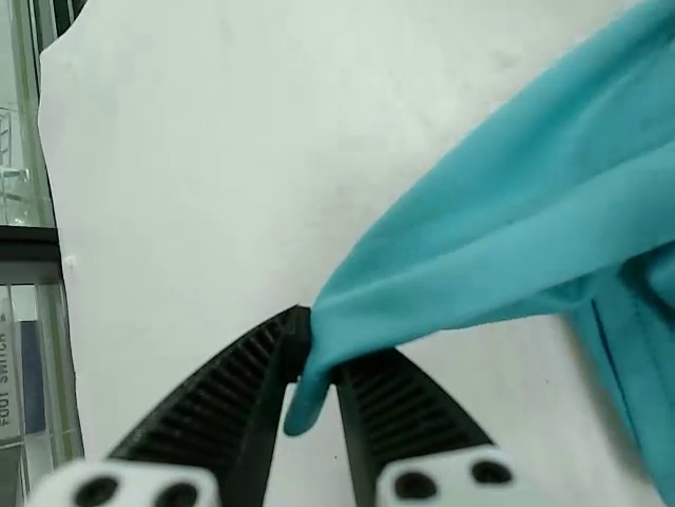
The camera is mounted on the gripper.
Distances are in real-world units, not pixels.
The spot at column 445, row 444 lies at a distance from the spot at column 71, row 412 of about 18.7 inches.
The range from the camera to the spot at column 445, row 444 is 3.3 inches.
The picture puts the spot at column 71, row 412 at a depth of 17.9 inches.
